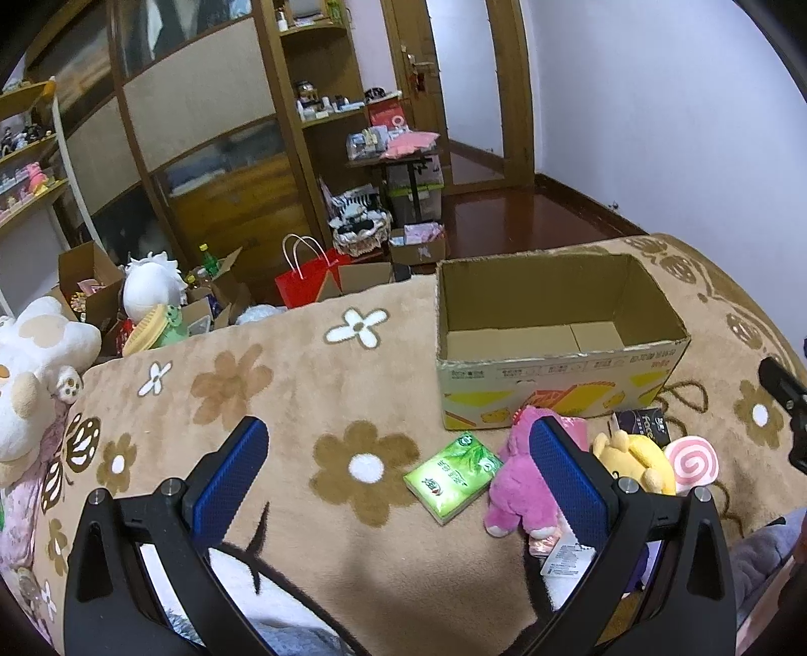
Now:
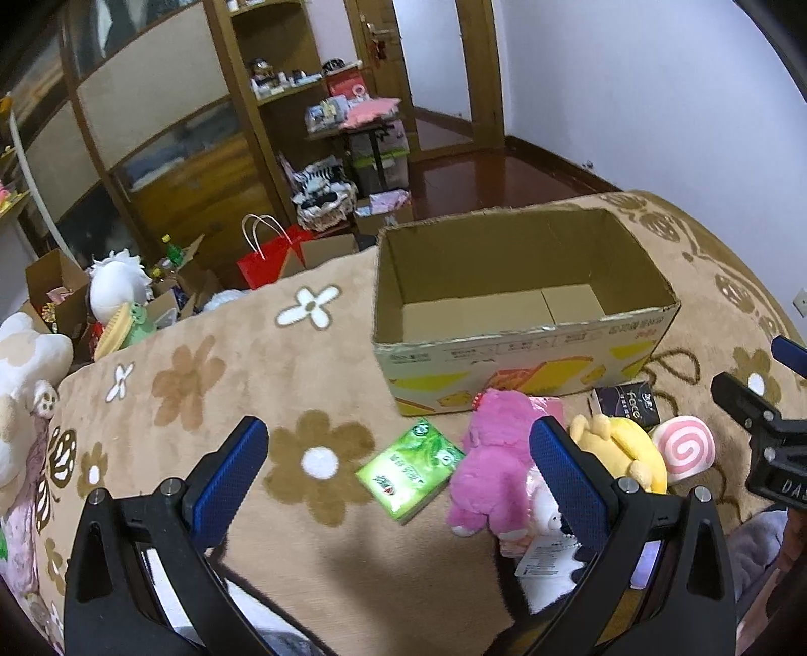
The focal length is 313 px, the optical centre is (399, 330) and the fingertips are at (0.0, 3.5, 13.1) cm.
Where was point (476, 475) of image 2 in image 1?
[514, 479]
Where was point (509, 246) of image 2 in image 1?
[546, 284]
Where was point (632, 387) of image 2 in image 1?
[647, 412]
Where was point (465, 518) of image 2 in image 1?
[502, 519]
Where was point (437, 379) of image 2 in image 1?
[485, 396]
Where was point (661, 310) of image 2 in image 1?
[673, 343]
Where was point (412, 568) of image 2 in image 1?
[448, 566]
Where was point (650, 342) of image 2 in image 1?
[664, 372]
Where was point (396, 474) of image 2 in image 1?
[443, 477]
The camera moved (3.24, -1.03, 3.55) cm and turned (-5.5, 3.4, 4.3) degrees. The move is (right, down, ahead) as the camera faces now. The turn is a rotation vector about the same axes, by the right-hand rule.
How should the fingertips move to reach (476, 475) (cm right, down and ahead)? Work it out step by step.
In image 1: (514, 479)
Lens distortion: too large to triangulate
Depth ≈ 18.9 cm
Right of the camera ≈ 5.1 cm
Down from the camera ≈ 9.8 cm
From the fingertips = (right, down, depth) − fingertips = (5.1, 9.8, 18.9) − (0.0, 3.5, 13.1) = (5.1, 6.3, 5.8) cm
Between the fingers? no
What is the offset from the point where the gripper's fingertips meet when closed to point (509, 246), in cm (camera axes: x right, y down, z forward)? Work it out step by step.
In image 1: (546, 284)
Lens distortion: too large to triangulate
Depth ≈ 29.8 cm
Right of the camera ≈ 11.3 cm
Down from the camera ≈ -8.6 cm
From the fingertips = (right, down, depth) − fingertips = (11.3, -8.6, 29.8) − (0.0, 3.5, 13.1) = (11.3, -12.1, 16.7) cm
Between the fingers? no
